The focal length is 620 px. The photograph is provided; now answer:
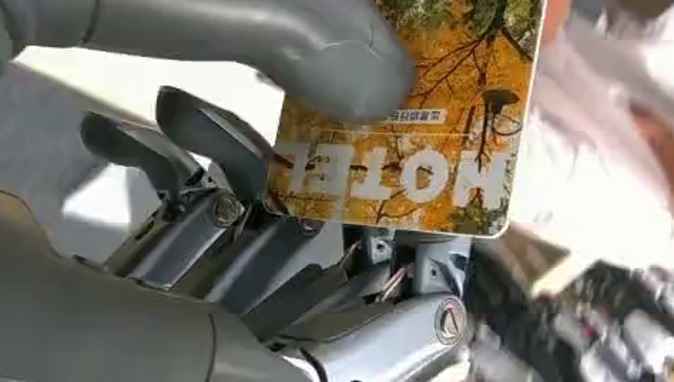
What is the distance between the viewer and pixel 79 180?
1.635 metres

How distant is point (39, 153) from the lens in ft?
4.906

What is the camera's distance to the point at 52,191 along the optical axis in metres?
1.617

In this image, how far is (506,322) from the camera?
1960 millimetres

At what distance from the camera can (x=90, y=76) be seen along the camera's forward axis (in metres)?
0.460

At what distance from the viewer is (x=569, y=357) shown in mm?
1938

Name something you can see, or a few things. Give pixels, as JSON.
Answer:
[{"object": "card", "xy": [438, 49]}]

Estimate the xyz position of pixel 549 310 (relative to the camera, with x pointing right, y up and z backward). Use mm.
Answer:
(724, -406, -2032)

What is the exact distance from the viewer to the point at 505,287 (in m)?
2.070

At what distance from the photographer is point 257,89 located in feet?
1.837
